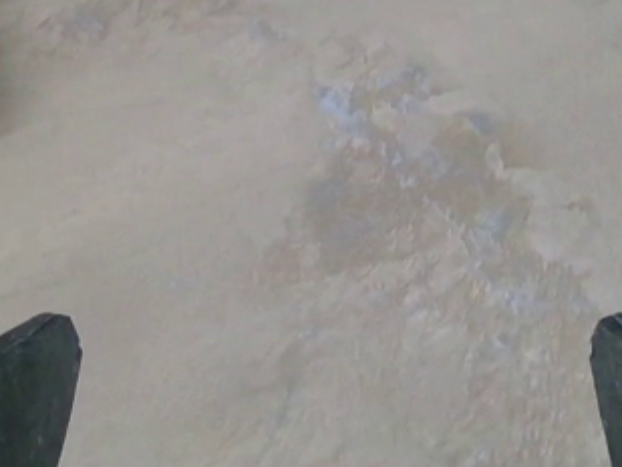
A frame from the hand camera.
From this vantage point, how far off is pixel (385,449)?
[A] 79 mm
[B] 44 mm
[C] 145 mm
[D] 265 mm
D

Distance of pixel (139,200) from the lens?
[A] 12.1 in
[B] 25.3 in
A

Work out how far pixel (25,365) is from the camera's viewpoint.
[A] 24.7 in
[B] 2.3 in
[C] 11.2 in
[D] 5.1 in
D

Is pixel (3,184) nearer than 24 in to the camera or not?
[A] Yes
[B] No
A

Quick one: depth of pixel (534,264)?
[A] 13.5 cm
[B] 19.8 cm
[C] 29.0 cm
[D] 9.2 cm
C

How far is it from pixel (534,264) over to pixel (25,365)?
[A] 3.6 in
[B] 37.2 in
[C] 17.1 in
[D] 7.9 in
D

